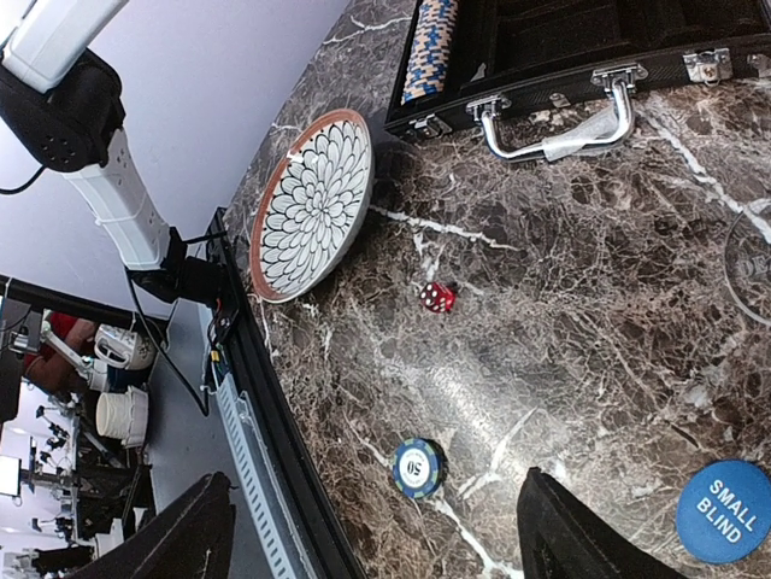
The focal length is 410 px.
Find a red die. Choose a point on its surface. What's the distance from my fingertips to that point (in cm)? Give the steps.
Where the fingertips would meet: at (375, 500), depth ≈ 9.4 cm
Red die: at (437, 296), depth ≈ 26.6 cm
Ahead = object depth - fingertip depth = 26.6 - 9.4 = 17.2 cm
Right of the fingertips ≈ 4.1 cm
Down from the fingertips ≈ -4.8 cm
Total distance = sqrt(ahead^2 + right^2 + down^2) = sqrt(17.2^2 + 4.1^2 + (-4.8)^2) = 18.3 cm
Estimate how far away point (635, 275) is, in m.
0.18
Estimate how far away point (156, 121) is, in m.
0.58
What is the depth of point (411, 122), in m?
0.30
